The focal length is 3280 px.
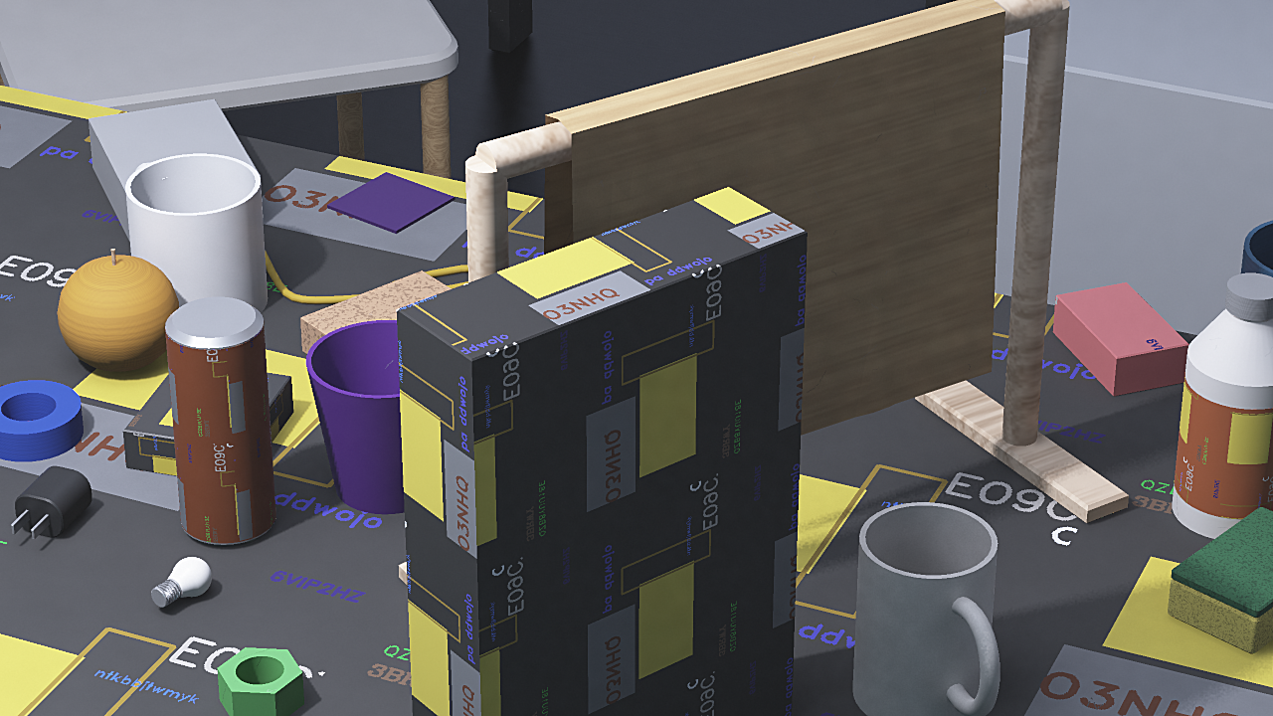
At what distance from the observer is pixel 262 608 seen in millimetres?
1773

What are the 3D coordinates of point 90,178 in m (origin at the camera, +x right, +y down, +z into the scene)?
(-0.366, -0.121, 2.207)

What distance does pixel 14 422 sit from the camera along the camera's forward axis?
190.1 cm

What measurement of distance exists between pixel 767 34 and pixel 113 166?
230.8cm

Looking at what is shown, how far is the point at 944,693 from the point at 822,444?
11.13 inches

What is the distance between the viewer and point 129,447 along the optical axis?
6.183 ft

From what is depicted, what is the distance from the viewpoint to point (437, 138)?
129.27 inches

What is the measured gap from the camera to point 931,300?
70.34 inches

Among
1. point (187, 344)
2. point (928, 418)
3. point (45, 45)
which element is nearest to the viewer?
point (187, 344)

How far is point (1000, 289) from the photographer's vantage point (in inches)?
127.62

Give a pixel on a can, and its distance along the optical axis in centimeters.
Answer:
(221, 421), 177.8 centimeters

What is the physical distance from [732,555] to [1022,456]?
338mm

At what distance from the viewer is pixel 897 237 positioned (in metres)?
1.754

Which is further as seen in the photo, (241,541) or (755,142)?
(241,541)

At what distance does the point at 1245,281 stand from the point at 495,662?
1.680ft

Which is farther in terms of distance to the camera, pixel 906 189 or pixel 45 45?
pixel 45 45

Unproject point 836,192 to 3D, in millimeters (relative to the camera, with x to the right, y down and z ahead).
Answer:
(105, -87, 1717)

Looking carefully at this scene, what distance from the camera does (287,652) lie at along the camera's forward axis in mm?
1702

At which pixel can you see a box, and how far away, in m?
(1120, 338), 1.970 m
